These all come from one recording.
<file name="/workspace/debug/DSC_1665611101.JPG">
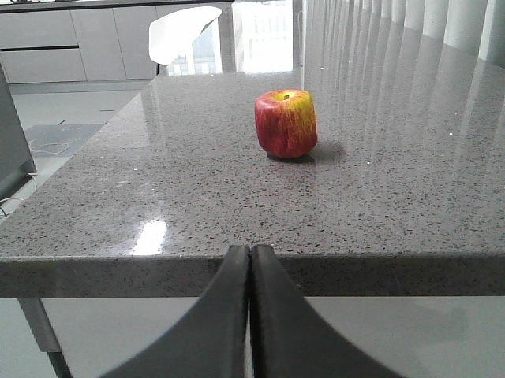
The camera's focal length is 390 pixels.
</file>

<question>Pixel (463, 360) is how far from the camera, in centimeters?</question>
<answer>About 31 centimeters.</answer>
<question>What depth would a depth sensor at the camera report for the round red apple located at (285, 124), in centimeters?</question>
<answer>About 39 centimeters.</answer>
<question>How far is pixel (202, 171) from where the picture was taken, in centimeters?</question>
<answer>About 40 centimeters.</answer>
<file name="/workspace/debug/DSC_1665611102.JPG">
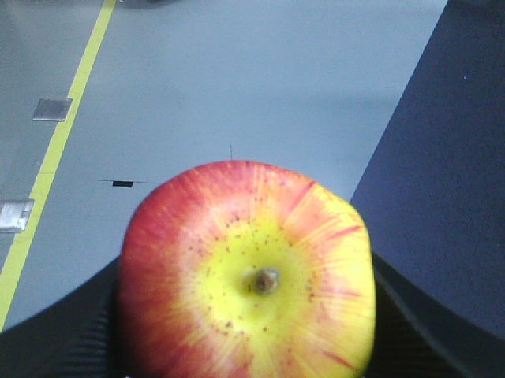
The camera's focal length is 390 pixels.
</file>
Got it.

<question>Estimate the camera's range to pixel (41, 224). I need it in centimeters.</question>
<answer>About 119 centimeters.</answer>
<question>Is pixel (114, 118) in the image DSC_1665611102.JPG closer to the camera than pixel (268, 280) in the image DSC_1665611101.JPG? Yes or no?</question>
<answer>No.</answer>
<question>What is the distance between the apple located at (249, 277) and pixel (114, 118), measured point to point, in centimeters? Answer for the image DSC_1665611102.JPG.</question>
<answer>About 145 centimeters.</answer>
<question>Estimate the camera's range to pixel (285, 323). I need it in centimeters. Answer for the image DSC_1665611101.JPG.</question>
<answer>About 8 centimeters.</answer>
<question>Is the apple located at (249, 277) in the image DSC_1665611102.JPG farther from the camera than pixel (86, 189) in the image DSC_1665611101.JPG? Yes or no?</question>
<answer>No.</answer>
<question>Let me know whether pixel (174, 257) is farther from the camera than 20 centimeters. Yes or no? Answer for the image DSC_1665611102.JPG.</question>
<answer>No.</answer>
